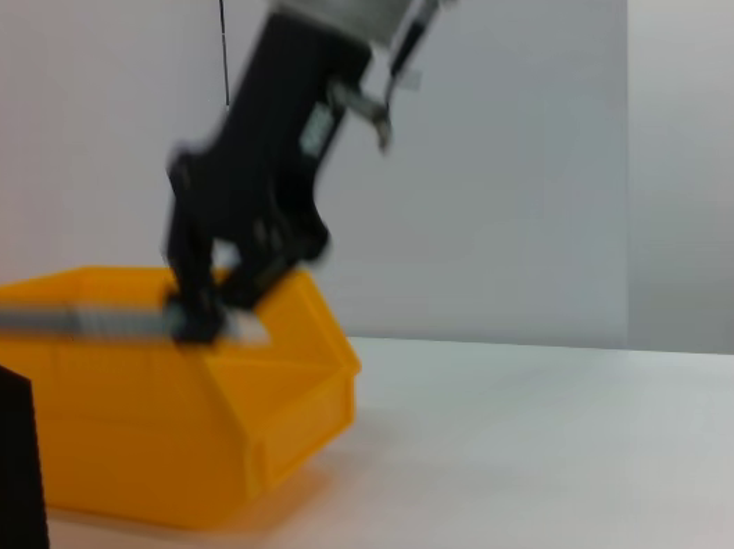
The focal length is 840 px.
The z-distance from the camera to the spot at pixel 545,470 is 50.8 centimetres.
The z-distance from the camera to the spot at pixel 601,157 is 77.7 centimetres.
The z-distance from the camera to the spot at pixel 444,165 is 81.9 centimetres.
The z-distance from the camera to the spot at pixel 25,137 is 60.8 centimetres.
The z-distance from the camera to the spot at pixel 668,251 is 159.5 centimetres.
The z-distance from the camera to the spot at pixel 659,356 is 74.6 centimetres.
